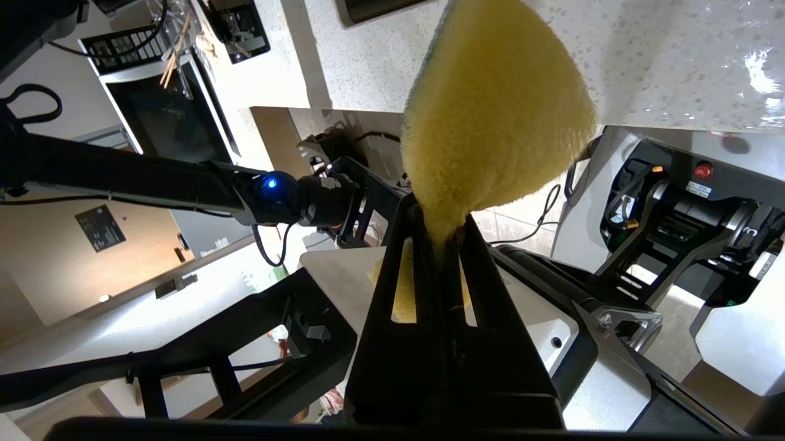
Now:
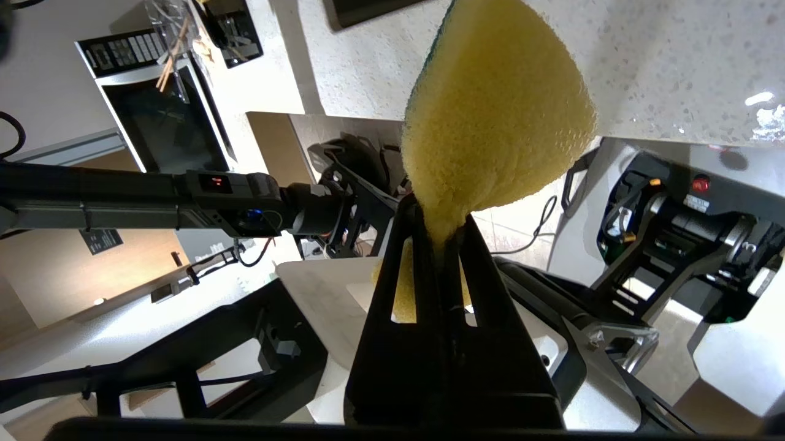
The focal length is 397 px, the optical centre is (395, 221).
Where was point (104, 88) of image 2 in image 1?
[108, 85]
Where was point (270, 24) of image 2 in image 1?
[277, 18]
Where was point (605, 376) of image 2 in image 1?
[616, 356]
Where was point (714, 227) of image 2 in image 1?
[716, 213]
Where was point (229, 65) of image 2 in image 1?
[233, 60]
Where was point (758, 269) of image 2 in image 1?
[759, 253]
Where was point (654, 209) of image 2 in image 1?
[656, 196]
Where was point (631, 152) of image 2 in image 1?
[634, 140]
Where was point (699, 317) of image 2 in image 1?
[701, 301]
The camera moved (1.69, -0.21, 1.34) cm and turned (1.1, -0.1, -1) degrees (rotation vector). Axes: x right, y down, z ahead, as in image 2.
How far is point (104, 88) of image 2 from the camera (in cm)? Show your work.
Match in image 1: (108, 85)
Lens distortion: small
With the camera's turn undone = (108, 85) rotated by (-1.1, 0.1, 1) degrees = (113, 89)
Shift in x = 113 - 104 = 9 px, too small to triangulate
Depth by eye: about 114.6 cm
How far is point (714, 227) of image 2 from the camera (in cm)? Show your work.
Match in image 1: (716, 213)
Lens distortion: small
With the camera's turn undone = (716, 213) rotated by (-1.1, 0.1, 1) degrees = (717, 226)
Shift in x = 717 - 714 = 3 px, too small to triangulate
Depth by eye: about 80.8 cm
